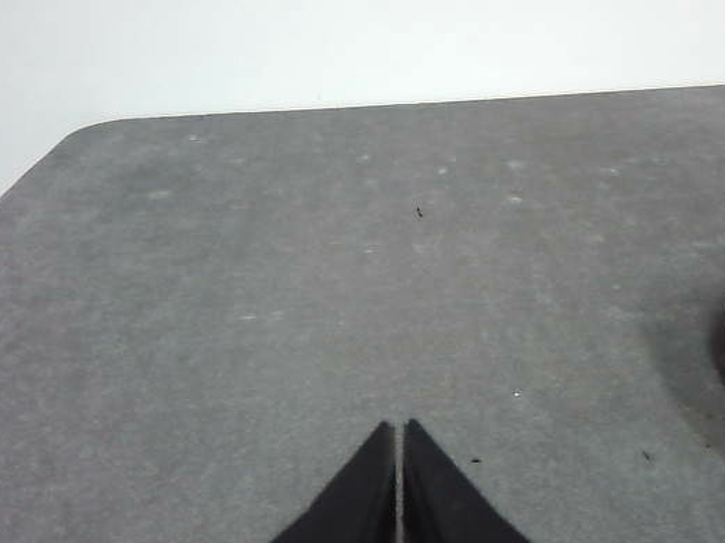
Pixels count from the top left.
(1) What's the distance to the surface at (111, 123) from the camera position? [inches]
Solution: From the lens, the surface at (111, 123) is about 27.6 inches away.
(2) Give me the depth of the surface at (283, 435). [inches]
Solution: From where the picture was taken, the surface at (283, 435) is about 11.3 inches away.
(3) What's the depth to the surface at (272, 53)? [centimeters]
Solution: The surface at (272, 53) appears at a camera distance of 67.5 centimeters.
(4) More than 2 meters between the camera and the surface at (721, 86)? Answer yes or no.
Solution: no
